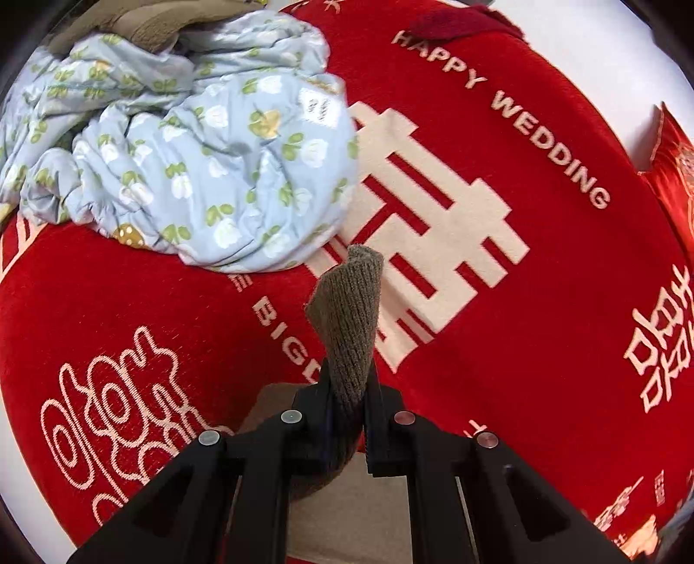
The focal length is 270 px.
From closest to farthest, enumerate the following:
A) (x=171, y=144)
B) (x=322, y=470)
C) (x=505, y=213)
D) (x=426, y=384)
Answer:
(x=322, y=470) → (x=171, y=144) → (x=505, y=213) → (x=426, y=384)

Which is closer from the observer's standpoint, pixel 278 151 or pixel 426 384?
pixel 278 151

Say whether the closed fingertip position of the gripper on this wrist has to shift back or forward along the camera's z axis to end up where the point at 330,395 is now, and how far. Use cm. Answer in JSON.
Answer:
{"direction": "back", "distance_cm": 3.7}

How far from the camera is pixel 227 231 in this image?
0.250 metres

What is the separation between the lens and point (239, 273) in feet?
0.952

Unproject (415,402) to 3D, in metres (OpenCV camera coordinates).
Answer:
(0.103, 0.165, 0.387)

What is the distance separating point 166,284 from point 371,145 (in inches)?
12.93

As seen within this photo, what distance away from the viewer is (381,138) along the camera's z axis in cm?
34.7

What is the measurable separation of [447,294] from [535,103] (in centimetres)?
33.7

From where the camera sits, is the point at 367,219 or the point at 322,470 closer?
the point at 322,470

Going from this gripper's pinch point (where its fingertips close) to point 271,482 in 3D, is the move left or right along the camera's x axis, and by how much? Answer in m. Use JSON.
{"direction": "left", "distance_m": 0.019}

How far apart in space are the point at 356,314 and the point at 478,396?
0.359 meters

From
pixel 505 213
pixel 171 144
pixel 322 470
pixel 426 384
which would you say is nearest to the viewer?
pixel 322 470

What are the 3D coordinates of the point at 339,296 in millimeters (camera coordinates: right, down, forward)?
(-3, 0, 92)

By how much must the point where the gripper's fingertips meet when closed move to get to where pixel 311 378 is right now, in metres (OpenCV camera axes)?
(-0.041, 0.054, 0.147)

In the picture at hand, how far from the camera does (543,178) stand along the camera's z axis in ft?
0.935

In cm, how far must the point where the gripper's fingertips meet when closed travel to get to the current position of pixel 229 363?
14.9

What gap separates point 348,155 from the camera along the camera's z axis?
0.276m

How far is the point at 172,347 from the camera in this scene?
197 mm

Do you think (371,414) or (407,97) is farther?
(407,97)

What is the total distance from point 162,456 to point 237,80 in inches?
15.46

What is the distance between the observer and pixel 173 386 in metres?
0.181

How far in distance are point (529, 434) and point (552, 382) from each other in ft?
0.318

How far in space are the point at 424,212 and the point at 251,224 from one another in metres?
0.226

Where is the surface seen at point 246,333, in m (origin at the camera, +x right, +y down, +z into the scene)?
(-0.104, 0.038, 0.256)

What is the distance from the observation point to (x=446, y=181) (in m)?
0.331

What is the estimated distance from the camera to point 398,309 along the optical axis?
0.392 m
